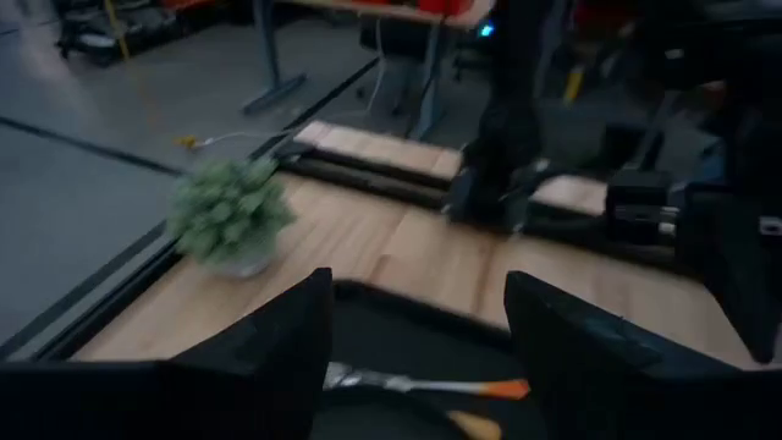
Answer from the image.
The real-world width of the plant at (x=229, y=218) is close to 131 millimetres.
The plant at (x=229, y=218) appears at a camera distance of 432 millimetres.
